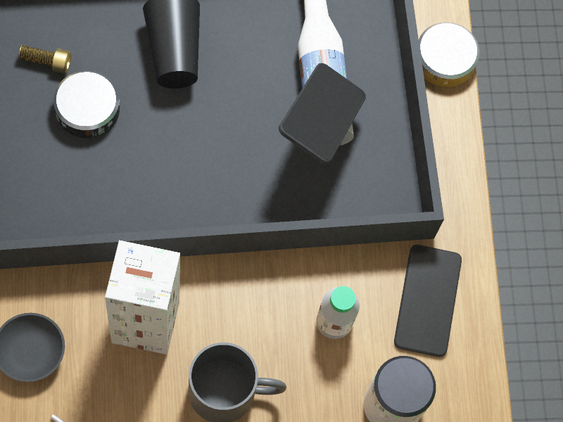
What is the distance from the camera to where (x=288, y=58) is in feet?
6.539

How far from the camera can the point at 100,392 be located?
182.1 cm

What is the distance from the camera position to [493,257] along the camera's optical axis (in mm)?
1919

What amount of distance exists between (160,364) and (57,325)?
137 mm

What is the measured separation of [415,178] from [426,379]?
0.317 metres

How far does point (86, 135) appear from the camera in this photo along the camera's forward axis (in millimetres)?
1919

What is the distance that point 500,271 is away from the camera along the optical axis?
2.834 m

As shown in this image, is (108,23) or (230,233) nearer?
(230,233)

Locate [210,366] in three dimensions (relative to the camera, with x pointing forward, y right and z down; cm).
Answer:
(183.8, -8.9, 19.4)

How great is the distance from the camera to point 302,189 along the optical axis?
1.929 m

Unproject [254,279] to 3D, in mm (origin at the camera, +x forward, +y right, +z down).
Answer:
(1885, -35, 88)

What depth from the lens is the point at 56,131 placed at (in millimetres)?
1933

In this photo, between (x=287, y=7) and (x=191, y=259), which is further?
(x=287, y=7)

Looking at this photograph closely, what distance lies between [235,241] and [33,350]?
0.285 meters

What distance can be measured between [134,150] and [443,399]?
0.514m

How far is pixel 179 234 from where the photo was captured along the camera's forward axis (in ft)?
5.971
